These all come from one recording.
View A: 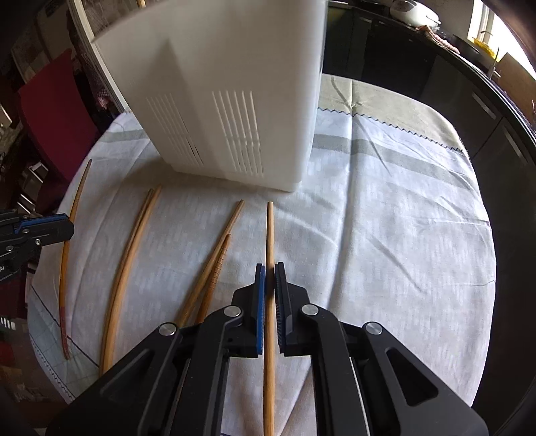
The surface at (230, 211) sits 16.9 cm from the camera.
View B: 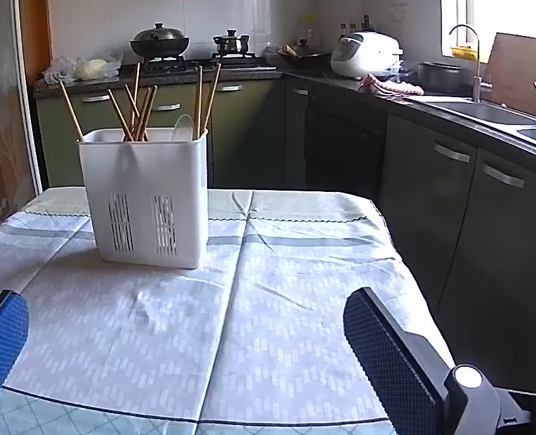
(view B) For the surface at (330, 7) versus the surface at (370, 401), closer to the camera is the surface at (370, 401).
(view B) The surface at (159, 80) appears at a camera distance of 170.6 cm.
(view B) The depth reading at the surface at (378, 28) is 188.1 cm.
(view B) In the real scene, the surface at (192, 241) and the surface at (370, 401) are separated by 25.9 cm, point to point.
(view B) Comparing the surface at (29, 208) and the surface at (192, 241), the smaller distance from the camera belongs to the surface at (192, 241).
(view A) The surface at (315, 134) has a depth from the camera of 20.0 cm.
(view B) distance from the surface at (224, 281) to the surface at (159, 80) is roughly 152.7 cm
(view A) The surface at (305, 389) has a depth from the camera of 10.7 cm.
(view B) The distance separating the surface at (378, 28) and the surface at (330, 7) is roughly 43.1 cm.
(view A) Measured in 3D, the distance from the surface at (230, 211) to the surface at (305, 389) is 15.1 cm.
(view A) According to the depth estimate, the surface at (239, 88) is 8.7 cm from the camera.
